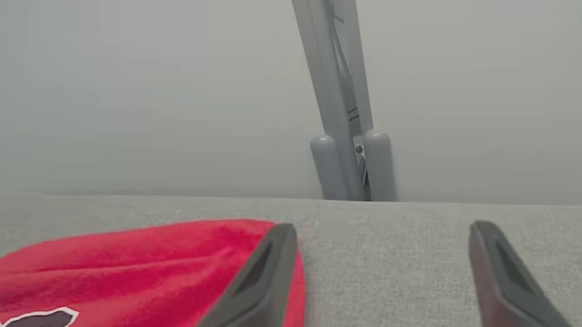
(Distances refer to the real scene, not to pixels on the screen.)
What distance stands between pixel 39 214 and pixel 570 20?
0.542m

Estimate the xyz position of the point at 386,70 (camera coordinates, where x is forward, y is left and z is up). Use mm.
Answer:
(534, -119, 118)

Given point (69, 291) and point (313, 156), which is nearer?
point (69, 291)

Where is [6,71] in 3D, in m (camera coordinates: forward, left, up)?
(0.710, 0.410, 0.135)

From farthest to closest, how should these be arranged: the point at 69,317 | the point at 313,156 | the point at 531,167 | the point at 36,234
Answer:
the point at 313,156
the point at 531,167
the point at 36,234
the point at 69,317

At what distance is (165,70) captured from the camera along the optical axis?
0.628m

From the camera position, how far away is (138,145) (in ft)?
2.430

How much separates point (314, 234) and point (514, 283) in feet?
0.776

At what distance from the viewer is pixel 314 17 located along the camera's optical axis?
52.1 cm

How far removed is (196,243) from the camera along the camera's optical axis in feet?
0.955

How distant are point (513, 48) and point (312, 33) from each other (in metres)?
0.239

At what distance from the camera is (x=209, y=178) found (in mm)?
750

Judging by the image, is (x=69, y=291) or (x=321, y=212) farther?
(x=321, y=212)

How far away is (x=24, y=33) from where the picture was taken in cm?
65.1

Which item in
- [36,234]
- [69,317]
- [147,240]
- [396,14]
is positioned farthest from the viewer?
[396,14]

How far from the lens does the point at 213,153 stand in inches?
27.87

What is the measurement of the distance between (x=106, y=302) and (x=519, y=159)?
509 mm

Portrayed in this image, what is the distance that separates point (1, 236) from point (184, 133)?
333 mm

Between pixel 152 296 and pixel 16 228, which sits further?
pixel 16 228

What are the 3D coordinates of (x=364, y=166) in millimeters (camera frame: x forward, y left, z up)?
(651, -111, -5)

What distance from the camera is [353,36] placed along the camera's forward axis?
0.521 m

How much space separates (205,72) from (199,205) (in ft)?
0.934

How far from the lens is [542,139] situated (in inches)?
20.44
